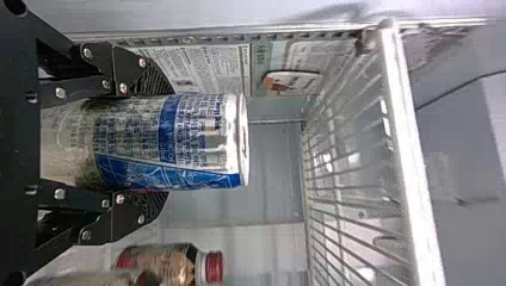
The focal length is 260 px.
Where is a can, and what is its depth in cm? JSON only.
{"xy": [159, 143], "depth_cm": 12.9}
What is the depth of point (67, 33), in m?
0.206
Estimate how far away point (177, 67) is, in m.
0.270
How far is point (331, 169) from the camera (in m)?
0.333
